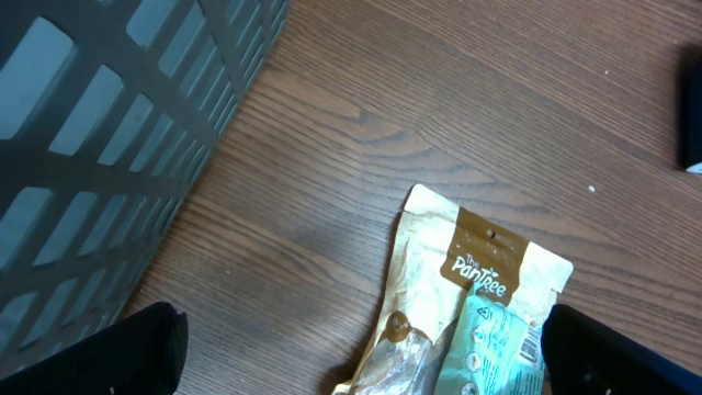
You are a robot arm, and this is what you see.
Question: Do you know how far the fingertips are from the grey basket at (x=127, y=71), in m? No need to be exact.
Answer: 0.10

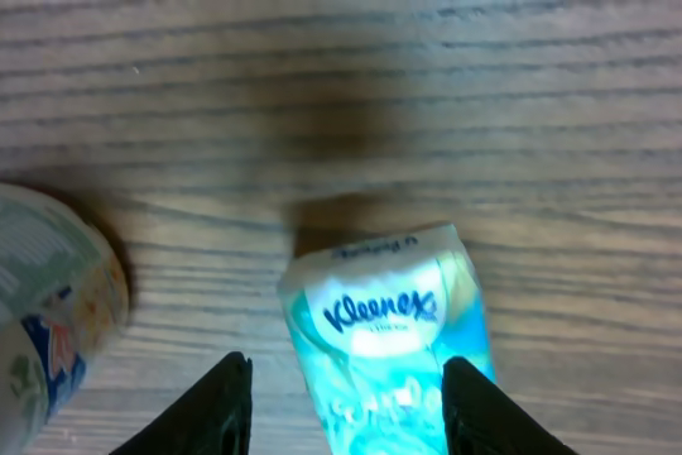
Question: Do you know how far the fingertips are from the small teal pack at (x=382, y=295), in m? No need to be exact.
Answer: 0.02

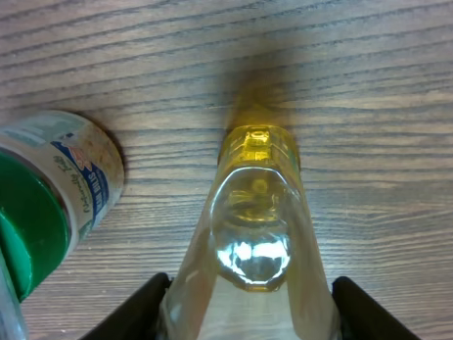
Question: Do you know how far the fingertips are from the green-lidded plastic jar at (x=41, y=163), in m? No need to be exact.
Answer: 0.10

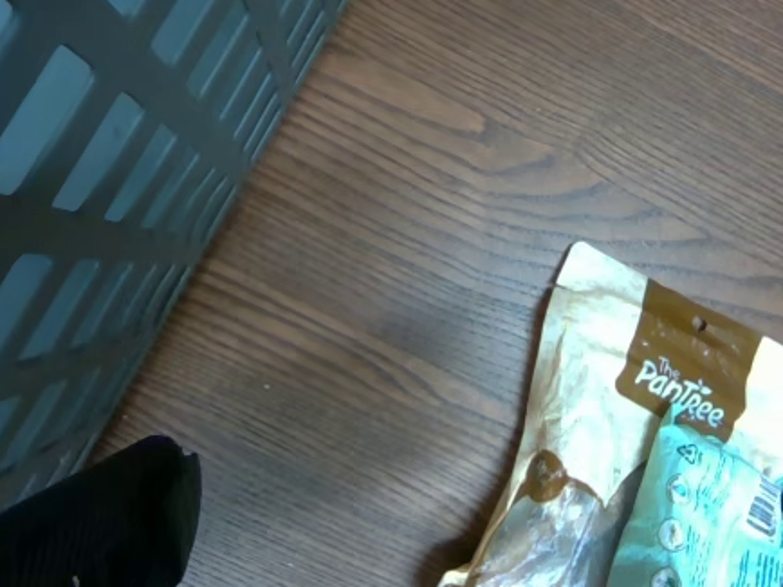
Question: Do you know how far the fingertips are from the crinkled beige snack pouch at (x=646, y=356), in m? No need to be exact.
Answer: 0.20

